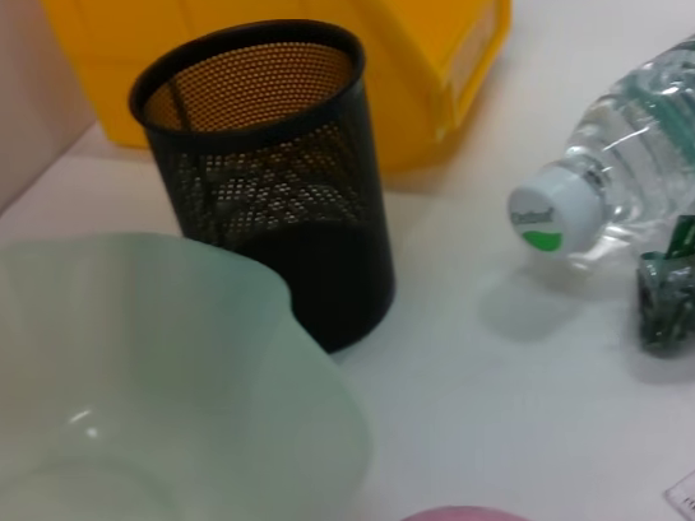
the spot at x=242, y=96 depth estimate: 30.3 cm.
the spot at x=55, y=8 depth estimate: 38.4 cm.
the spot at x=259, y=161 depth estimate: 24.2 cm.
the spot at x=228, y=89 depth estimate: 30.0 cm.
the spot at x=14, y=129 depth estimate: 41.9 cm.
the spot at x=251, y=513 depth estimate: 24.1 cm.
